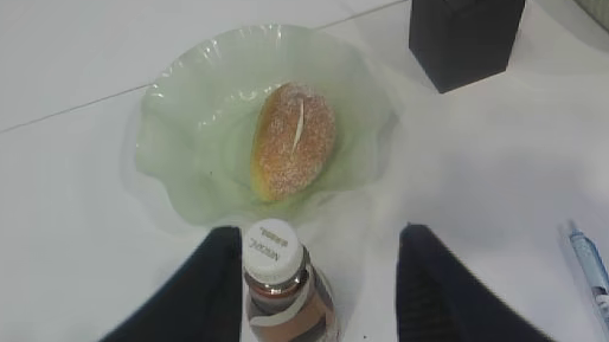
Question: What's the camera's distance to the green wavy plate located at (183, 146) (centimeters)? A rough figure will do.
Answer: 52 cm

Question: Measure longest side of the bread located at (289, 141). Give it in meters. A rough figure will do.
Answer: 0.10 m

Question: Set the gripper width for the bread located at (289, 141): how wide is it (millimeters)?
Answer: 66 mm

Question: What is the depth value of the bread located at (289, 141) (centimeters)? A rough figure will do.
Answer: 47 cm

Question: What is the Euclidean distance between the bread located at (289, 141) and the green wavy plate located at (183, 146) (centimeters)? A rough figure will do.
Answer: 11 cm

